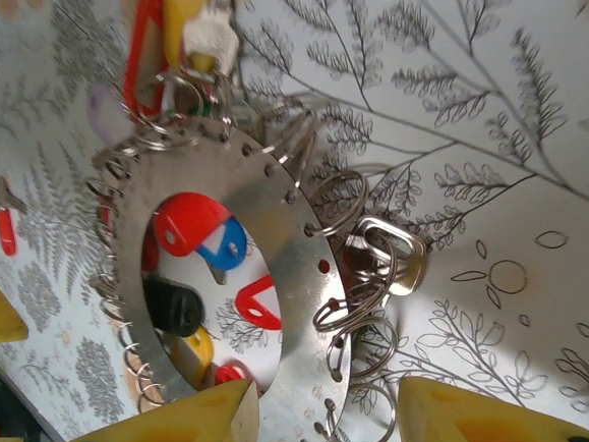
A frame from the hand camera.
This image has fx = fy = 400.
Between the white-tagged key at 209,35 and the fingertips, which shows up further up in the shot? The white-tagged key at 209,35.
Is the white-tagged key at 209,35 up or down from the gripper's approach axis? Up.
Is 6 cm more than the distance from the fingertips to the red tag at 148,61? No.
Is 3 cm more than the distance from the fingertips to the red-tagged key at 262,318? No.
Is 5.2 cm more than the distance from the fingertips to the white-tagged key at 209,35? No.
